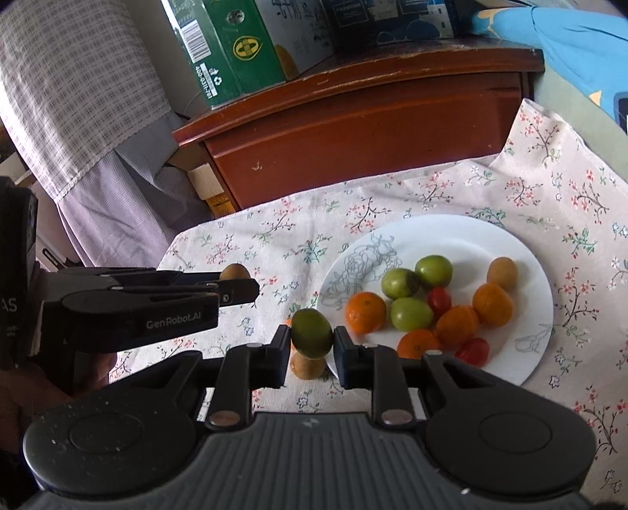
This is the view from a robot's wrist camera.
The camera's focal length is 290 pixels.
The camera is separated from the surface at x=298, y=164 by 0.380m.
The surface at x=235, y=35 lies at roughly 0.248m from the camera.
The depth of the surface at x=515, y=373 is 0.153m.
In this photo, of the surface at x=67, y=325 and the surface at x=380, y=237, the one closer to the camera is the surface at x=67, y=325.
